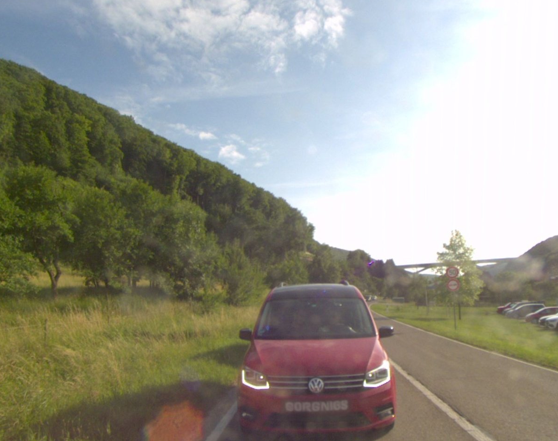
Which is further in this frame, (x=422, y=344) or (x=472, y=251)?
(x=472, y=251)

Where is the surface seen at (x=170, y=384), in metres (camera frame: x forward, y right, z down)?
(7.44, -1.98, 2.99)

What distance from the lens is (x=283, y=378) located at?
4.08 meters

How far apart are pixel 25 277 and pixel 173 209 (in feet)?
35.3

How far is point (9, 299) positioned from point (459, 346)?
72.8 feet

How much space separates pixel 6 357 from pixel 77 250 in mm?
20471

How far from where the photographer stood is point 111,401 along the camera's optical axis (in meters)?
7.05

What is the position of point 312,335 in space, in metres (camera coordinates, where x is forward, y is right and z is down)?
(6.71, 0.56, 1.87)

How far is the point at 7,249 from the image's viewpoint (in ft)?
62.7

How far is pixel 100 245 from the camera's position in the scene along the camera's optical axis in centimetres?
2375

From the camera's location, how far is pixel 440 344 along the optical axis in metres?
13.7

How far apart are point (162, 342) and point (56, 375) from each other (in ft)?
19.9

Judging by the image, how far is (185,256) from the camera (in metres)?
24.1

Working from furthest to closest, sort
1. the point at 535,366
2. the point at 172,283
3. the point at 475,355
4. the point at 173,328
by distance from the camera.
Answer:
1. the point at 172,283
2. the point at 173,328
3. the point at 475,355
4. the point at 535,366

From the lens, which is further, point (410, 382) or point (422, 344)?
point (422, 344)

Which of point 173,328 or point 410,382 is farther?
point 173,328

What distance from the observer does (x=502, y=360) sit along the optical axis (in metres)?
10.1

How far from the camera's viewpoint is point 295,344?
5868 mm

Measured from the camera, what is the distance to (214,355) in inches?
460

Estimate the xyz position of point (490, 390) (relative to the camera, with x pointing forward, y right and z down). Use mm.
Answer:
(6707, 3686, 2912)

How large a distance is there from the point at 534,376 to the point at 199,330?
11.8 meters

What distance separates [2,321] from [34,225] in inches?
213

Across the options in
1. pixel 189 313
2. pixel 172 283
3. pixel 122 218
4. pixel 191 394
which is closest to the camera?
pixel 191 394
